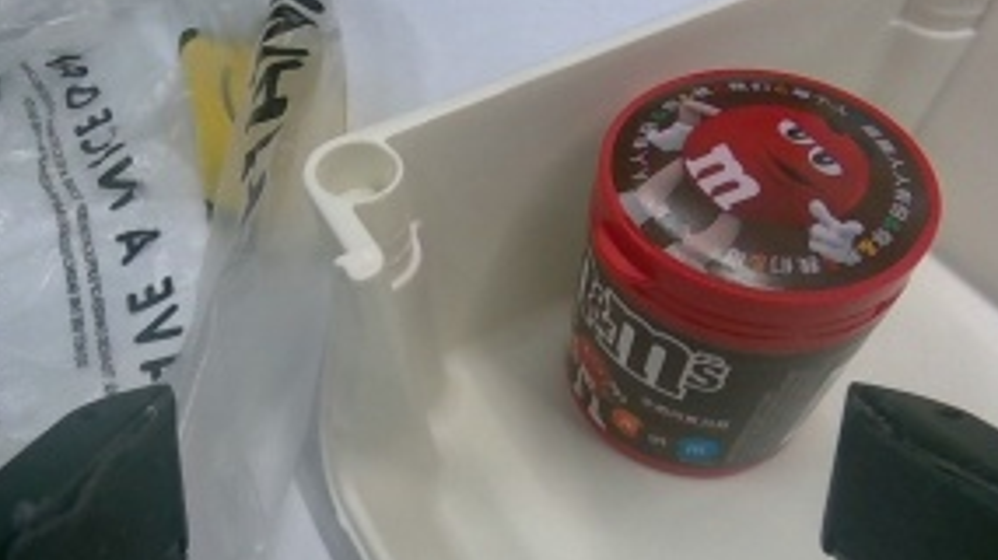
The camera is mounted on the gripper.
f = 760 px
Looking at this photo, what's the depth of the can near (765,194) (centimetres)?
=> From the viewpoint of this photo, the can near (765,194) is 14.1 cm away.
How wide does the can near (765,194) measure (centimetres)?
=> The can near (765,194) is roughly 5.9 cm across.
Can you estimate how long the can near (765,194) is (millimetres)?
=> The longest measurement of the can near (765,194) is around 91 mm.
